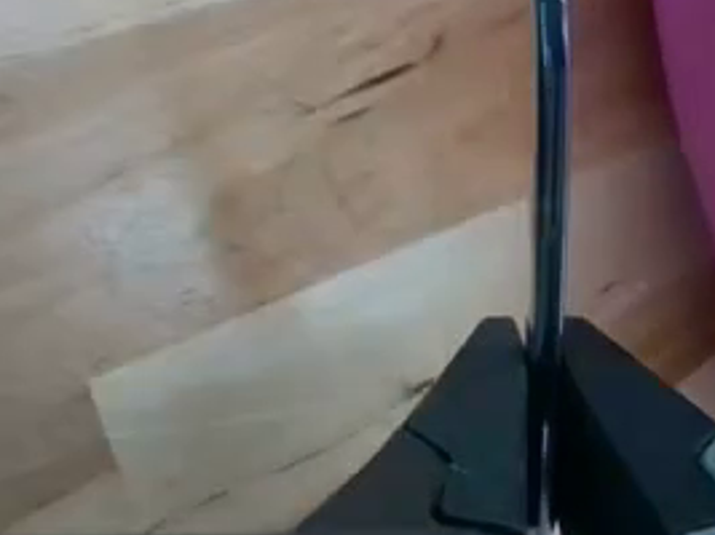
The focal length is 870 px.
Pixel (684, 418) nearer to the lens than pixel (111, 113)? (yes/no)
yes
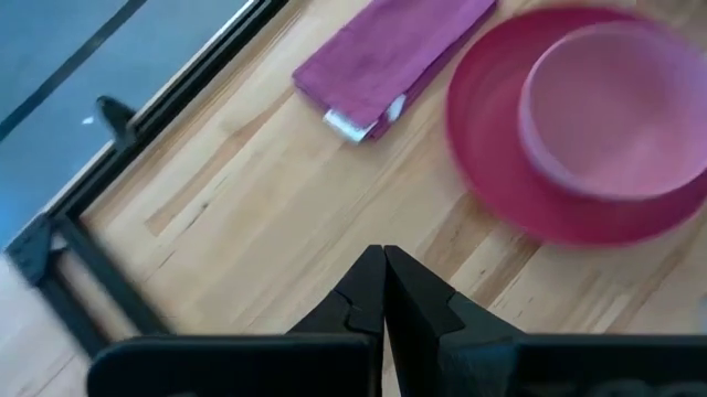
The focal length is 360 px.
Pixel (61, 236) nearer to the lens than pixel (18, 90)? (yes/no)
yes
